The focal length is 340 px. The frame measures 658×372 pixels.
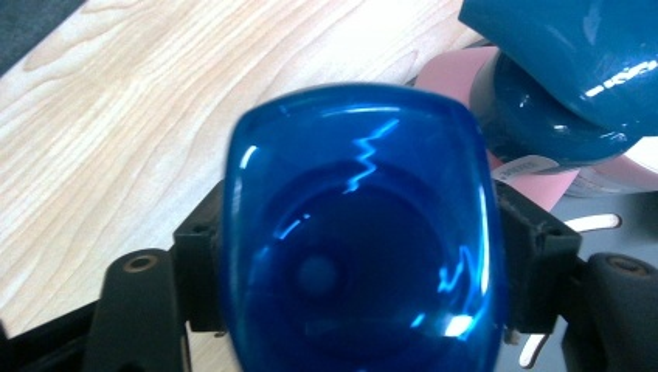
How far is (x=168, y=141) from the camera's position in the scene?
218 mm

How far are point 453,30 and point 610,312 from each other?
0.202 m

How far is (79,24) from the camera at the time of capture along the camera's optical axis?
0.233m

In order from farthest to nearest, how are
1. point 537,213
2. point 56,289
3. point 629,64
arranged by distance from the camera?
point 56,289, point 537,213, point 629,64

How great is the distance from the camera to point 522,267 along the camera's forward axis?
7.5 centimetres

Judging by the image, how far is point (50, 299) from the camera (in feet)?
0.691

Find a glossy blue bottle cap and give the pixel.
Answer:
(360, 233)

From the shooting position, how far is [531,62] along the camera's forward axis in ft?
0.199

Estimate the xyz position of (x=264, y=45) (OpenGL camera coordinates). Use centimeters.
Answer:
(-4.3, 9.3, -22.2)

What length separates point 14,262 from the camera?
215 millimetres

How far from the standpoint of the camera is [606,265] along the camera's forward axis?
6.7 centimetres

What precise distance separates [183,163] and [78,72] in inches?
4.01

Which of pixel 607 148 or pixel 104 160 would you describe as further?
pixel 104 160

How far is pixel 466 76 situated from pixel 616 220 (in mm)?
160

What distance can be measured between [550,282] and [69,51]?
0.300m

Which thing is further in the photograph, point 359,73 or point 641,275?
point 359,73

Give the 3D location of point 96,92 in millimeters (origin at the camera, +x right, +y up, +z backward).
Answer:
(-157, 64, -226)

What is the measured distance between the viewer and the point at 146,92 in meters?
0.224
